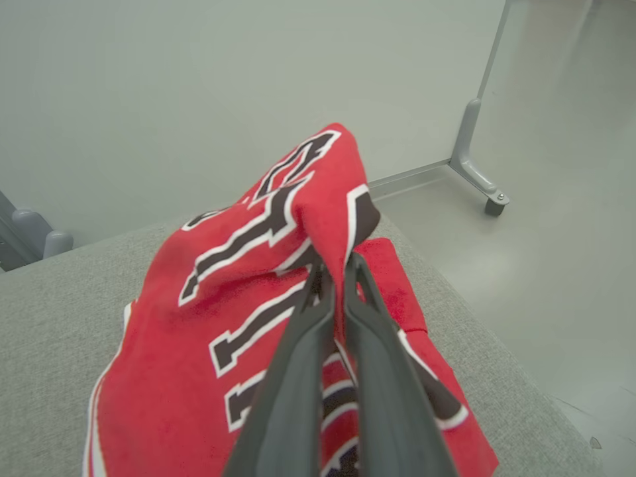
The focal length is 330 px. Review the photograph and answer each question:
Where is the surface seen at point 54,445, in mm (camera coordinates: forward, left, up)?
(170, 141, -111)

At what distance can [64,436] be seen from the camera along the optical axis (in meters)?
0.172

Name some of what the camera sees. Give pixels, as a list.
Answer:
- garment (221, 311)
- floor (632, 232)

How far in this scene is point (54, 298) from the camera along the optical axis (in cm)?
23.2

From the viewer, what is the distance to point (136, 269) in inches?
9.88

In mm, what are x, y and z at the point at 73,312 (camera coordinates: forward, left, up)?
(224, 168, -51)

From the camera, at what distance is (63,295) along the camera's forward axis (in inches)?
9.20

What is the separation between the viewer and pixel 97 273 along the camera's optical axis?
0.821 feet

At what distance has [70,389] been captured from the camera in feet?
0.621

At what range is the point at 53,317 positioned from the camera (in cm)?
22.1

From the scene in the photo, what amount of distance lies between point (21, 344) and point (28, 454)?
0.073 m

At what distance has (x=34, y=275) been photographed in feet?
0.831
